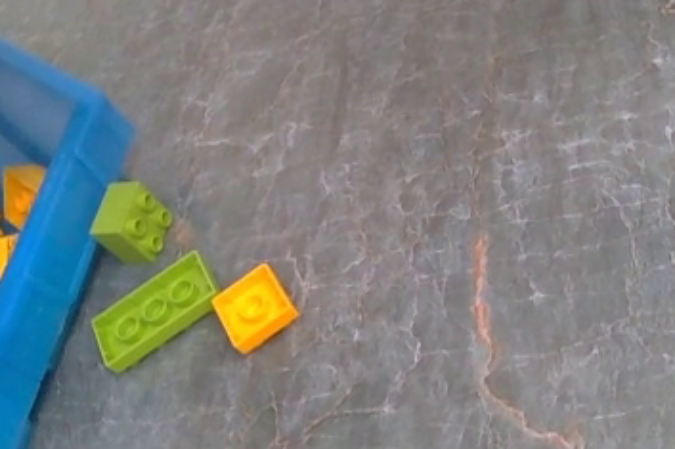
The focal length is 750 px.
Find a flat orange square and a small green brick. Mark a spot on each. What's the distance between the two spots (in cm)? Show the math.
Flat orange square: at (257, 310), depth ≈ 35.1 cm
Small green brick: at (134, 220), depth ≈ 38.3 cm
Offset across the image ≈ 8.2 cm
Depth offset = 38.3 - 35.1 = 3.2 cm
Straight-line distance = √(offset across the image² + depth offset²) = √(8.2² + 3.2²) = 8.8 cm
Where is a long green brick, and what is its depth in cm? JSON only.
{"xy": [152, 310], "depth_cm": 37.2}
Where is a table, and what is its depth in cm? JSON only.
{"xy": [607, 192], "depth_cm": 33.4}
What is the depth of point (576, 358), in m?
0.300
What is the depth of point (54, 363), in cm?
38.8
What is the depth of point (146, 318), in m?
0.367
